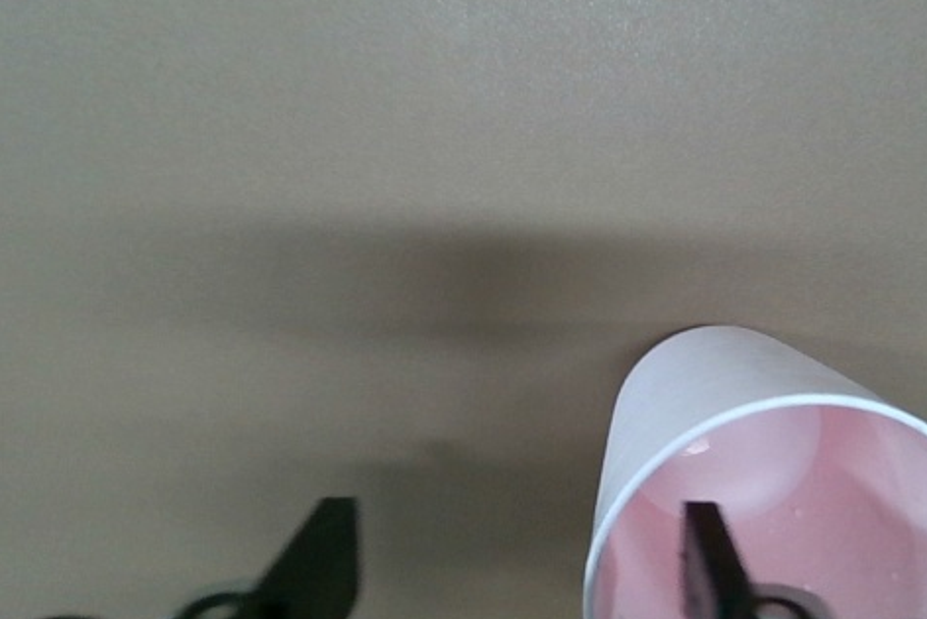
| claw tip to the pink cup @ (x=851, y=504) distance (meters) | 0.086 |
